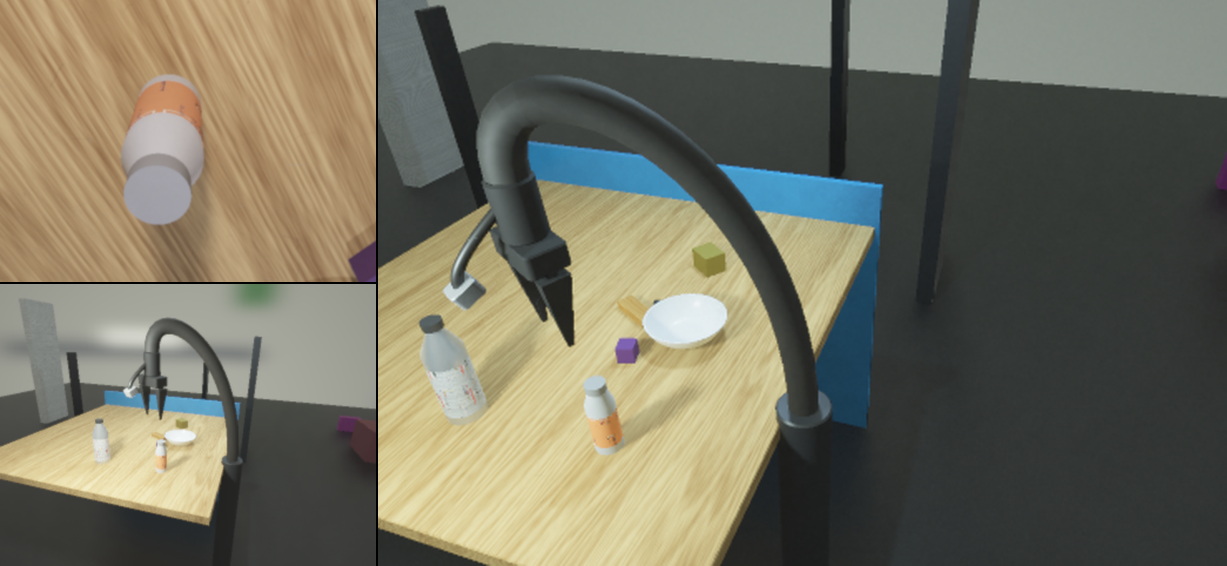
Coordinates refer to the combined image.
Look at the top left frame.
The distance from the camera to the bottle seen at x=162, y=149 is 22.5 centimeters.
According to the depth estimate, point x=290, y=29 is 30.9 centimeters from the camera.
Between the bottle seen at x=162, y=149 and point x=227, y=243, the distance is 17.0 centimeters.
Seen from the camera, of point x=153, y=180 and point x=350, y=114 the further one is point x=350, y=114.
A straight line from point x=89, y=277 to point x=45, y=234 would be 5.1 centimeters long.
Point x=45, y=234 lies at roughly 37.0 centimeters from the camera.
